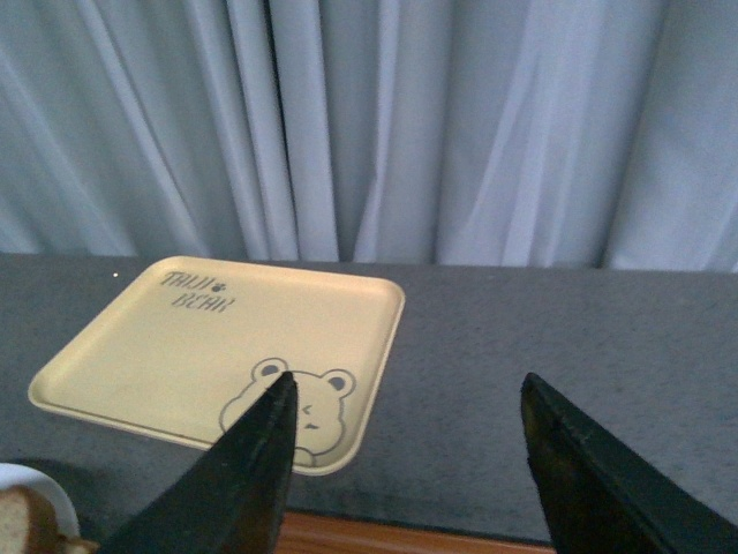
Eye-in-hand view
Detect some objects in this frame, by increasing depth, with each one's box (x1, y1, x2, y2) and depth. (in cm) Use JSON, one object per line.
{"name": "grey curtain", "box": [0, 0, 738, 270], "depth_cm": 41.0}
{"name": "yellow plastic tray", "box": [29, 257, 405, 476], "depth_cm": 45.7}

